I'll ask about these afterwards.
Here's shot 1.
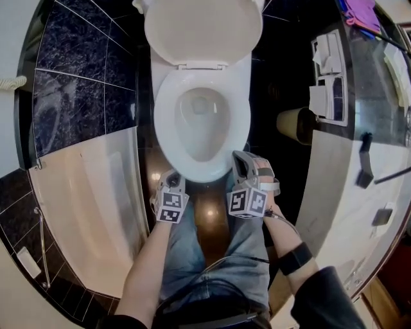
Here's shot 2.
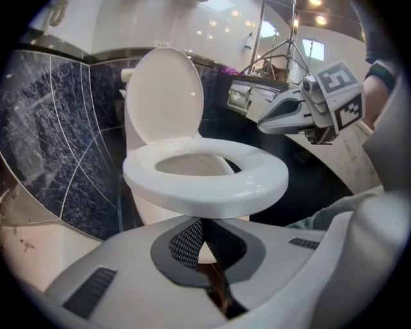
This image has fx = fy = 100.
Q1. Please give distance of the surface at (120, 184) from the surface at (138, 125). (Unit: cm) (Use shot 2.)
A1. 60.6 centimeters

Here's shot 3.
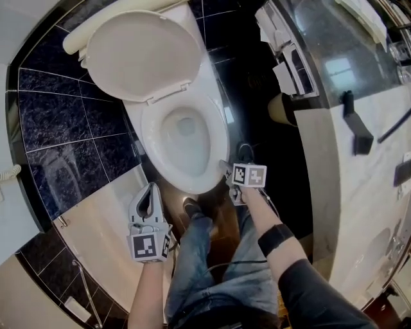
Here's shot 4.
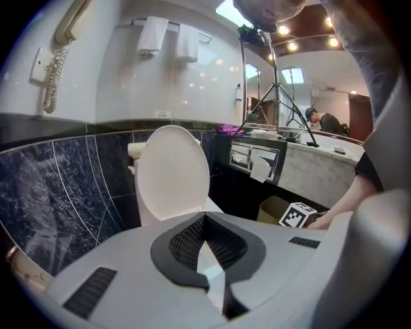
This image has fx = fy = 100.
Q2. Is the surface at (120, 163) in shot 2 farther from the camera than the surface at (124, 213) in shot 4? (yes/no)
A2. Yes

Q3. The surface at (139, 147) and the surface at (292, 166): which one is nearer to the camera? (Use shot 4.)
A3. The surface at (292, 166)

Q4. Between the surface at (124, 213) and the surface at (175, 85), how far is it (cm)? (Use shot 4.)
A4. 96.2 centimeters

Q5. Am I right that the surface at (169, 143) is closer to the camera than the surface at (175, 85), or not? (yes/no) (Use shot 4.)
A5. Yes

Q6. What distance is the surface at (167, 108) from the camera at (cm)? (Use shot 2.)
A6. 39.3 centimeters

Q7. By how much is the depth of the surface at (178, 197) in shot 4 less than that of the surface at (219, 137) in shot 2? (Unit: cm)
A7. 56.7 centimeters

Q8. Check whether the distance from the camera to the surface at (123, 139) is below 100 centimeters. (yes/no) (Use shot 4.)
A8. Yes

